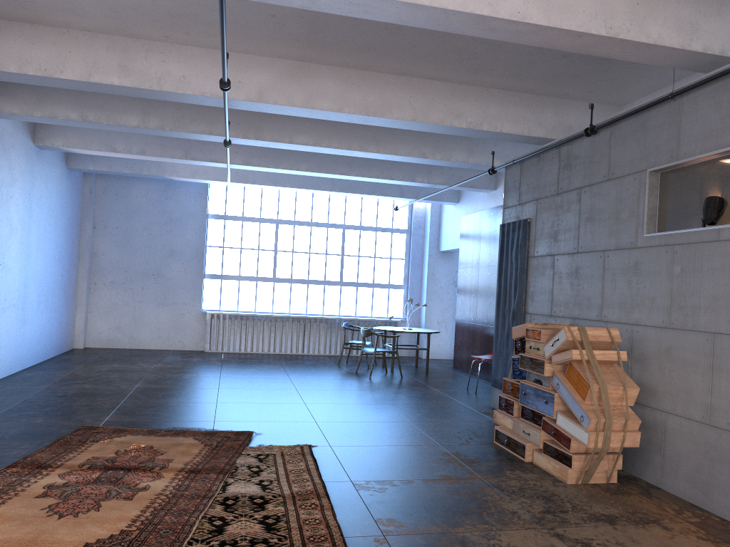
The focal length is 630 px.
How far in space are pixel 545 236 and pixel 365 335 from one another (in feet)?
14.8

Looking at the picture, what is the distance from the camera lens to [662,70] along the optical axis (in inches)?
259

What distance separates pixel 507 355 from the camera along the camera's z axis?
8.16 metres

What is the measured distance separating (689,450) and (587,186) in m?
2.87

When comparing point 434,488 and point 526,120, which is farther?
point 526,120

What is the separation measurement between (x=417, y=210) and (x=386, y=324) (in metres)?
2.79

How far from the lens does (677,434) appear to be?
508 cm

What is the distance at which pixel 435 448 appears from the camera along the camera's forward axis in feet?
20.3

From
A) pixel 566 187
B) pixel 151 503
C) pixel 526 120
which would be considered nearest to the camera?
pixel 151 503

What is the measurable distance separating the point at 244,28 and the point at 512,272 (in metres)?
4.31

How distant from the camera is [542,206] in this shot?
7.55 metres

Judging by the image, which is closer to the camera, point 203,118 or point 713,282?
point 713,282

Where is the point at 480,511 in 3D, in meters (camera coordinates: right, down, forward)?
(0.62, 1.58, 4.44)

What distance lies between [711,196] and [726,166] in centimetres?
25

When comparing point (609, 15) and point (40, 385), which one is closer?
point (609, 15)

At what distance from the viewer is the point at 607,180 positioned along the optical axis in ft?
20.5

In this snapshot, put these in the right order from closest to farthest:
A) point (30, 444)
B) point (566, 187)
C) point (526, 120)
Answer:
point (30, 444) → point (566, 187) → point (526, 120)

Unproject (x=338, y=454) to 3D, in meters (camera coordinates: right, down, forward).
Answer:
(-0.49, 1.53, 5.75)

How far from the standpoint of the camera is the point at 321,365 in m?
12.3

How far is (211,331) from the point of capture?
44.6 feet

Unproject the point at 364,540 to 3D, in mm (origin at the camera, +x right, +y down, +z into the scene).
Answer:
(-163, 1533, 3822)

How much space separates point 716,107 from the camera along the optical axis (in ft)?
16.0

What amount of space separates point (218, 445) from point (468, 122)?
4.48 m
